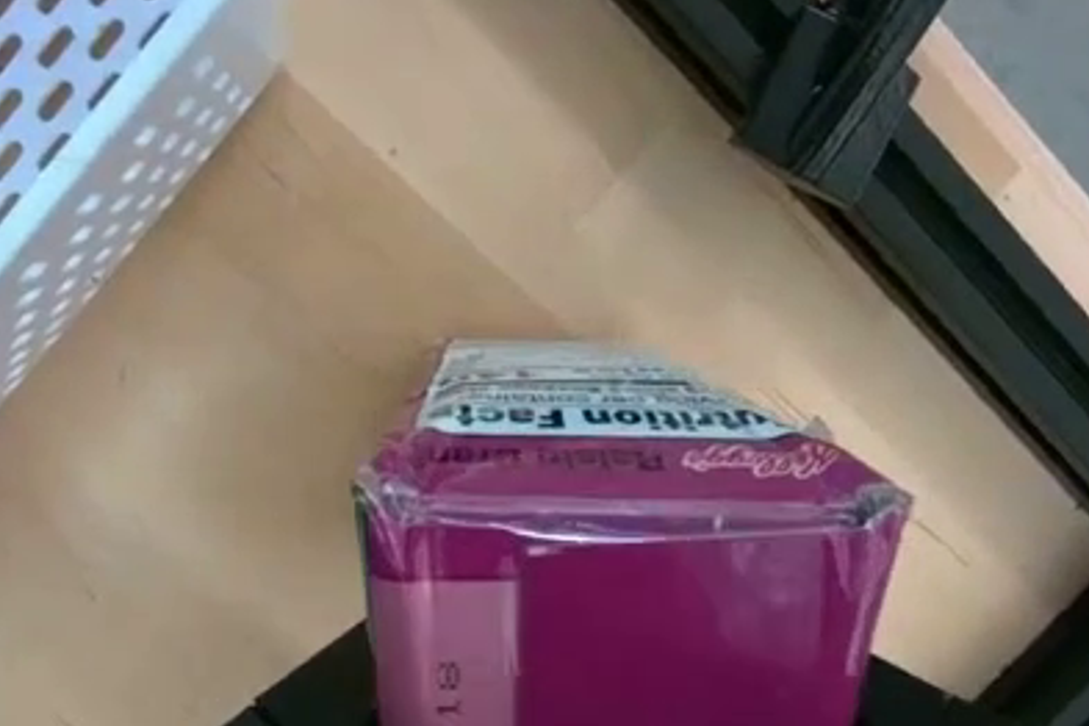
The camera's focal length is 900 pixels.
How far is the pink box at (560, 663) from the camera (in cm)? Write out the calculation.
Actual size ≈ 3.6 cm
Endpoints: (375, 663), (865, 663)
Size in the image = 865 - 375 = 490 px
Distance = focal length × actual size / size in the image = 900 × 3.6 / 490 = 6.6 cm
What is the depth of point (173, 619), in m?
0.190
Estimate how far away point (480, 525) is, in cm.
6.1
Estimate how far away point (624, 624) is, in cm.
6.3
